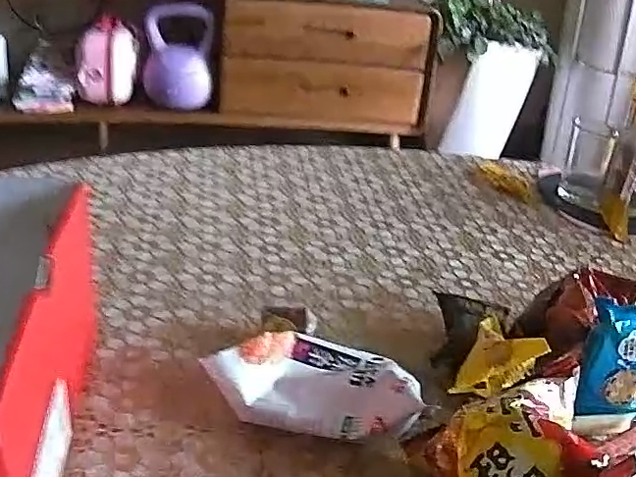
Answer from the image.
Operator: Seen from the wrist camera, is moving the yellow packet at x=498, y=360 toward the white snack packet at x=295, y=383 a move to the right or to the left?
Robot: Left.
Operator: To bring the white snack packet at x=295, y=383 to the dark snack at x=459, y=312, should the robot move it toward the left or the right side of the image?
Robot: Right.
